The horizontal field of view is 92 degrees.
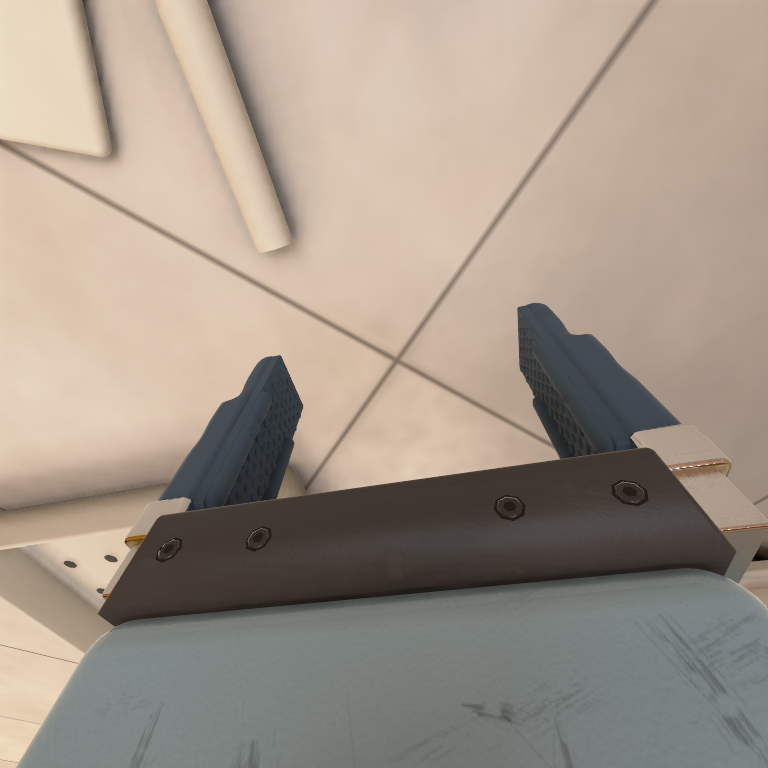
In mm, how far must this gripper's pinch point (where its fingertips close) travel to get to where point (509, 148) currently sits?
140

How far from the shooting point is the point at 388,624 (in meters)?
0.05

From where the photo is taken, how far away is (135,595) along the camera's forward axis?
0.06m

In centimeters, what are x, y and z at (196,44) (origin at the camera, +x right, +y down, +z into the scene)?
(-8.3, -15.1, 16.3)

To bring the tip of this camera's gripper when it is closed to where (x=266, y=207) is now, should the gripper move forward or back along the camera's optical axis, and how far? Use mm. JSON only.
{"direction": "forward", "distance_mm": 46}

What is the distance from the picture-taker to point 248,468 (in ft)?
0.37

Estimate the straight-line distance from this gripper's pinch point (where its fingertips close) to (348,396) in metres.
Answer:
0.14

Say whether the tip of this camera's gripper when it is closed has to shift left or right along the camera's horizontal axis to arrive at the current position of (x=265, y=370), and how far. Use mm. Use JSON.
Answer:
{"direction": "left", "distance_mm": 53}

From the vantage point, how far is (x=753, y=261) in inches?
8.89

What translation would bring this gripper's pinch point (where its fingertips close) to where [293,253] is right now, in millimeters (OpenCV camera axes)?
(-64, -73, 78)

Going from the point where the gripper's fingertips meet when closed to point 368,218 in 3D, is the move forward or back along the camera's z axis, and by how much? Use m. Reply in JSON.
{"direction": "forward", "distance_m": 0.066}

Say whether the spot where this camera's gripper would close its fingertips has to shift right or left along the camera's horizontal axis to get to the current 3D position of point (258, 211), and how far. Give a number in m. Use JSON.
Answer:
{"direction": "left", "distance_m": 0.075}

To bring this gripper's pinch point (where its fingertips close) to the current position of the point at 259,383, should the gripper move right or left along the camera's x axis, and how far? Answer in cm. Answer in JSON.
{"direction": "left", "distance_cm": 5.3}

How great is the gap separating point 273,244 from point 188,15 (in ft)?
0.32

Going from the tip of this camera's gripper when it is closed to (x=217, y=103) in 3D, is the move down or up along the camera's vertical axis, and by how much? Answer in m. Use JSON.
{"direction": "up", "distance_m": 0.123}

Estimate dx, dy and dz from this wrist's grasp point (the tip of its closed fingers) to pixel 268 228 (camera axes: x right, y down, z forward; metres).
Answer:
(-0.071, -0.077, 0.051)

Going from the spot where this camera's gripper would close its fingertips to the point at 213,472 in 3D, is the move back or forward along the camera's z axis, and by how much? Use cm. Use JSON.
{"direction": "back", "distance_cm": 5.4}

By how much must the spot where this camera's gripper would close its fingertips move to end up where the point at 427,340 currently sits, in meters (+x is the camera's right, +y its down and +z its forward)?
(0.024, -0.021, 0.108)

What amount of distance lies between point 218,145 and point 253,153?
0.02m

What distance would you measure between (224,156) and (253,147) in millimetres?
15
